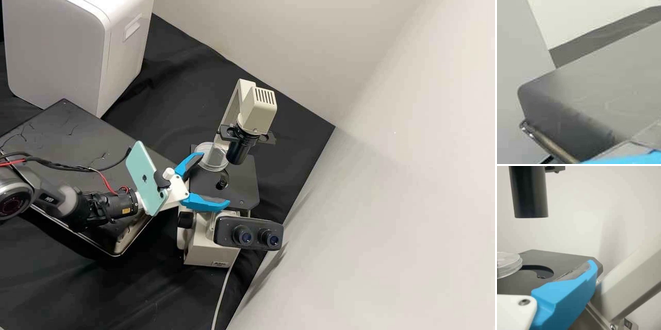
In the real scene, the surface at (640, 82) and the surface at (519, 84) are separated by 0.22 metres, point to point.
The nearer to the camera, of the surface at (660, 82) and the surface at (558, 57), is the surface at (660, 82).
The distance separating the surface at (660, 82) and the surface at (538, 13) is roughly 1.18 metres.
